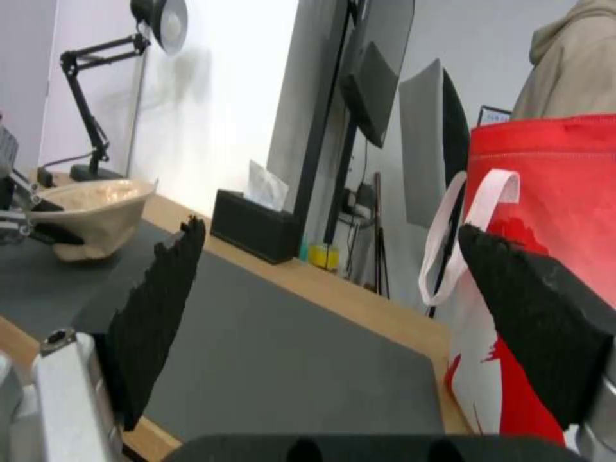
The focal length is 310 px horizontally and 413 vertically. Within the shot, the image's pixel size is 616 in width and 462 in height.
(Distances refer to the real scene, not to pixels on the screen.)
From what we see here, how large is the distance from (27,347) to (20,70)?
3.971 ft

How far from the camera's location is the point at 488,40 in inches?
101.05

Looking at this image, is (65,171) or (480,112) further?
(480,112)

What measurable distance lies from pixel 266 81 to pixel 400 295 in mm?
2390

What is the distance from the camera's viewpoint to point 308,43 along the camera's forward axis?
100.1 cm

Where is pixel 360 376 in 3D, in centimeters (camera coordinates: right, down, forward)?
(7.4, 16.0, 45.1)

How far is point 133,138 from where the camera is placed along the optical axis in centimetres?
112.2

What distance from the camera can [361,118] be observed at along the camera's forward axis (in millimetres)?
1179

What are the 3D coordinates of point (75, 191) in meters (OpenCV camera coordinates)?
(-0.371, -0.046, 0.488)

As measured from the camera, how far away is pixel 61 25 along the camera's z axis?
45.79 inches

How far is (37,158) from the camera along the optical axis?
1.22 meters

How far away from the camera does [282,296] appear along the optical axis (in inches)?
23.86

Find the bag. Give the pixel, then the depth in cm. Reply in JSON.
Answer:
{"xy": [546, 179], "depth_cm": 25.4}

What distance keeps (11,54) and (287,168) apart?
999 millimetres

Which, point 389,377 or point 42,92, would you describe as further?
point 42,92

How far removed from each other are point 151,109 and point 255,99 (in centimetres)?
41.3

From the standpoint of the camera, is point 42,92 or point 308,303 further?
point 42,92

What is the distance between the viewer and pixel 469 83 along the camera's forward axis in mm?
2627

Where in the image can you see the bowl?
(95, 205)
